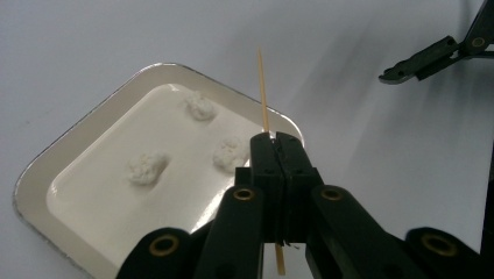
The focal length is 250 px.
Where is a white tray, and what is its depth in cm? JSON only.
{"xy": [93, 213], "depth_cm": 16.5}
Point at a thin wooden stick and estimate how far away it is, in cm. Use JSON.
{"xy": [260, 56], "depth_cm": 24.7}
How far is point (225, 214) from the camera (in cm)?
6.4
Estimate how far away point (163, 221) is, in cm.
16.4
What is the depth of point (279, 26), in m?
0.276
